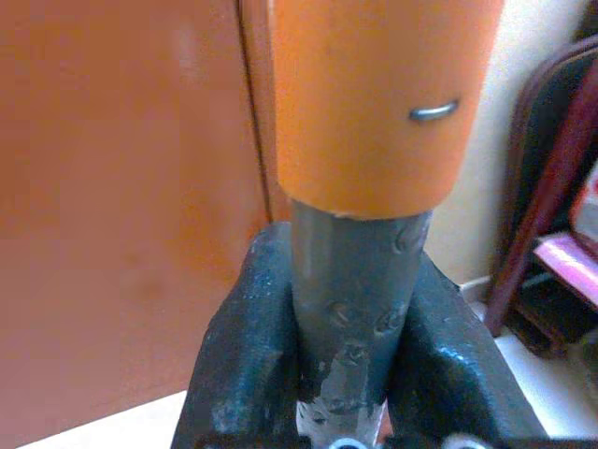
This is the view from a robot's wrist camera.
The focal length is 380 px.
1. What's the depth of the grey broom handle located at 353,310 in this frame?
5.7 centimeters
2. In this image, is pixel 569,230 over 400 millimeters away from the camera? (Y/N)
Y
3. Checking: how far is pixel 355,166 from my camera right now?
5.0 centimeters
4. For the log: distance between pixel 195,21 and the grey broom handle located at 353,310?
48.4 centimeters
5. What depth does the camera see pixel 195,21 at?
44.7 centimeters
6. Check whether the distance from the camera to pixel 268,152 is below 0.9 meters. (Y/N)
Y
